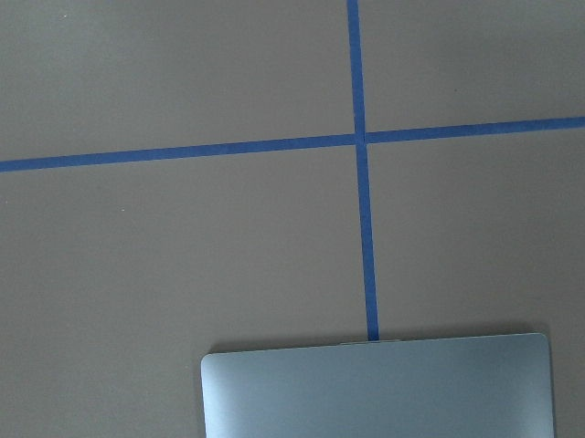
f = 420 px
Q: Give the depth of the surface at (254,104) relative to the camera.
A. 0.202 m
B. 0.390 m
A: B
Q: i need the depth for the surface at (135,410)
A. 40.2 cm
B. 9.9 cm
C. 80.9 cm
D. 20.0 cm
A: A
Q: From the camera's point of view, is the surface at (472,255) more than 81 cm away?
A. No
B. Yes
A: A
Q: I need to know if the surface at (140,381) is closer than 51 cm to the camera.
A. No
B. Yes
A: B
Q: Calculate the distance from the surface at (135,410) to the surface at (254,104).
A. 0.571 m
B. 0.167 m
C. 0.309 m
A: C
